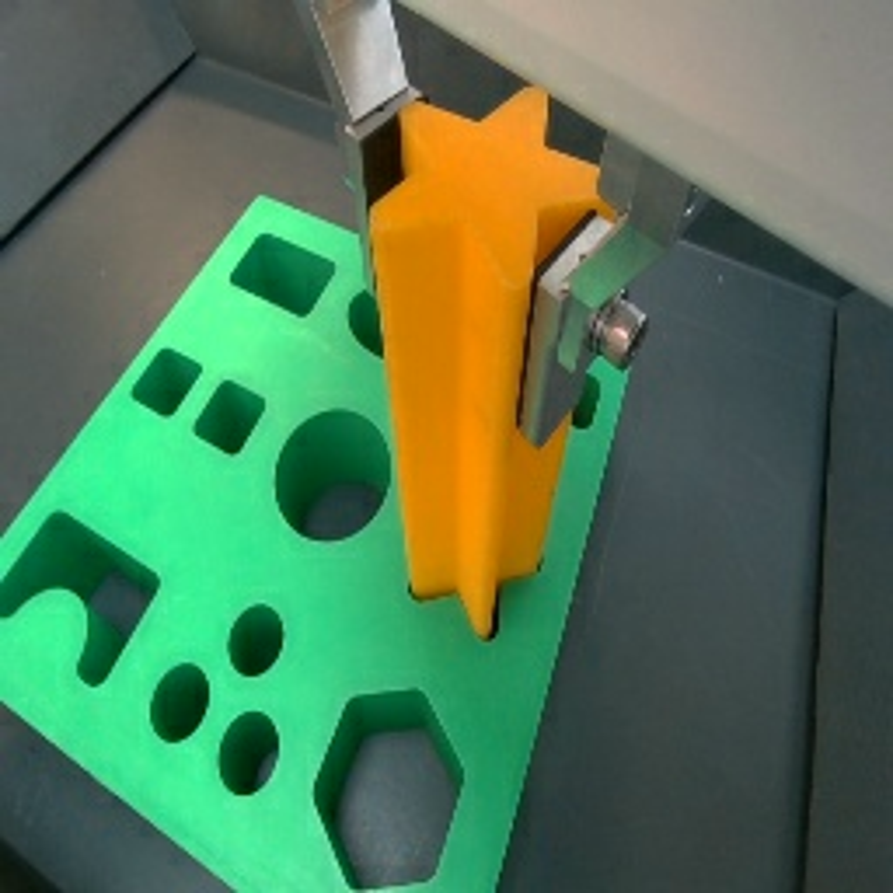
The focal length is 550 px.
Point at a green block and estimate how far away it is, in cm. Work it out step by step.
Location: (259, 643)
Opposite edges: (75, 446), (545, 691)
Span in pixels = √((545 - 75)² + (691 - 446)²) = 530 px
Real span ≈ 22.7 cm
Depth = focal length × real span / span in pixels = 550 × 22.7 / 530 = 23.6 cm
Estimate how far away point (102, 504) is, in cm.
24.1
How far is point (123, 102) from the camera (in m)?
0.444
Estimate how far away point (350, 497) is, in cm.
29.8
